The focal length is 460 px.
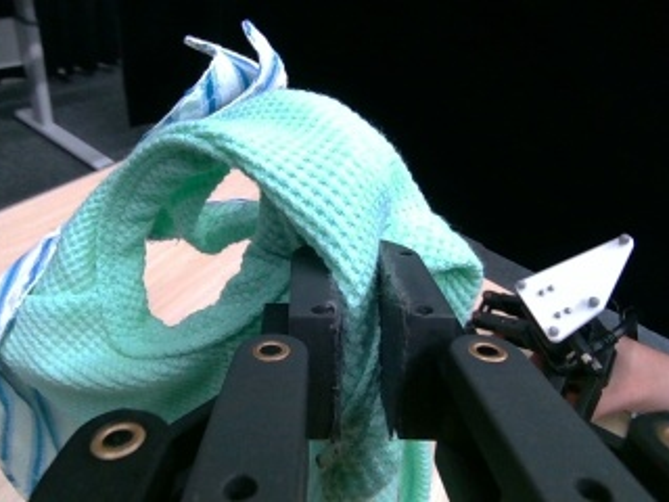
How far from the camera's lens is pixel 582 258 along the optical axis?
1.086ft

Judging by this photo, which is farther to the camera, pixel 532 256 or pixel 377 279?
pixel 532 256

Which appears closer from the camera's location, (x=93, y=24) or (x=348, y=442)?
(x=348, y=442)

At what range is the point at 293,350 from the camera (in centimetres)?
6.9

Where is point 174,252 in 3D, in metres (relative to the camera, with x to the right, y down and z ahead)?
(-0.159, 0.001, 0.442)

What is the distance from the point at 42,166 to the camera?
1548mm

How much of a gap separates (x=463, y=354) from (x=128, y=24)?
1.705 m

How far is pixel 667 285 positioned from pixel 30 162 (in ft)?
6.051

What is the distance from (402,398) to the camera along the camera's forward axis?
7.7 cm

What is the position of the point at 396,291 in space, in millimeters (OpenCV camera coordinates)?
(11, 7, 83)

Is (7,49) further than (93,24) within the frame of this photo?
No

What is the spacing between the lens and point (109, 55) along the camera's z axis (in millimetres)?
2193

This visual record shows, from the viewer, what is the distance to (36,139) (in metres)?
1.659

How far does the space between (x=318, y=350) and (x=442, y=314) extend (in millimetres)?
21

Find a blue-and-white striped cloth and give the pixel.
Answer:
(228, 67)

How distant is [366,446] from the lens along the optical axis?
3.63 inches

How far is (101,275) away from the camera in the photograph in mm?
105

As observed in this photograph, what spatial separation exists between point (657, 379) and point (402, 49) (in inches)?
28.89
